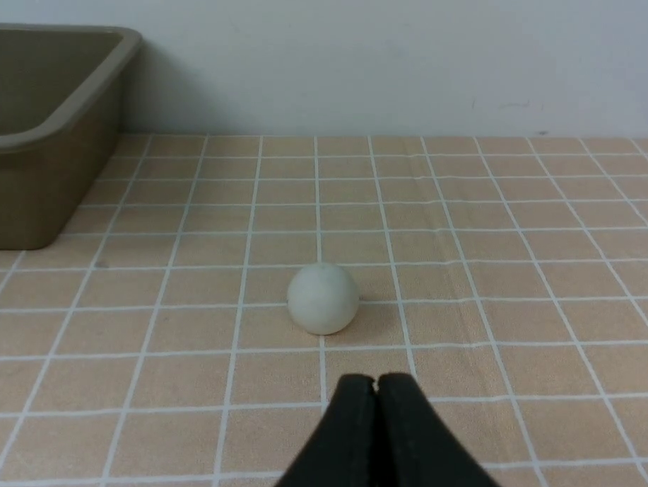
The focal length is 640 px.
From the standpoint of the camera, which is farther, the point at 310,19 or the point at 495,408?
the point at 310,19

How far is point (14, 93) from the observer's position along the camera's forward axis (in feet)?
1.77

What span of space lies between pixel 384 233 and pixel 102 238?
0.625ft

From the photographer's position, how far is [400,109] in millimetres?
569

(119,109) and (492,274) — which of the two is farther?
(119,109)

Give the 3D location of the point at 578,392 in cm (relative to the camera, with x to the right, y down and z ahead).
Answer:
(12.8, 7.5, 31.6)

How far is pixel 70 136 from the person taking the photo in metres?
0.41

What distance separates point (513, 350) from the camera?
34.2 centimetres

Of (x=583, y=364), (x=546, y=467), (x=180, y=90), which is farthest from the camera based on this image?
(x=180, y=90)

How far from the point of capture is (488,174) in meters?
0.52

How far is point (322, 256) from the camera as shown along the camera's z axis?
16.61 inches

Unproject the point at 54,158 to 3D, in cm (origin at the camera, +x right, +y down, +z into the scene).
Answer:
(-16.0, -5.0, 39.2)

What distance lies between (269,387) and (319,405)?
28 mm

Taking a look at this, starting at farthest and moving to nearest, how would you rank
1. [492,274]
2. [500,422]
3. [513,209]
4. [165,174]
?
[165,174], [513,209], [492,274], [500,422]

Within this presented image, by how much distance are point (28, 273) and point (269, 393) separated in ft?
0.61

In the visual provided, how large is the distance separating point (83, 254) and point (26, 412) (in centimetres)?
13.4

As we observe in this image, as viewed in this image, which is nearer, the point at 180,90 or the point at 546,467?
the point at 546,467

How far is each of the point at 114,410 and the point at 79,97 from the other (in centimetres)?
19.4

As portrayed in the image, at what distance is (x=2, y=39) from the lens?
0.52 m

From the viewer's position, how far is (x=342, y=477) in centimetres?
7.9

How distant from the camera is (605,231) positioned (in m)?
0.45

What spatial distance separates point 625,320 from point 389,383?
0.993 feet

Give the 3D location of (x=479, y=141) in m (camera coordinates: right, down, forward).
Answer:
(0.141, -0.092, 0.576)
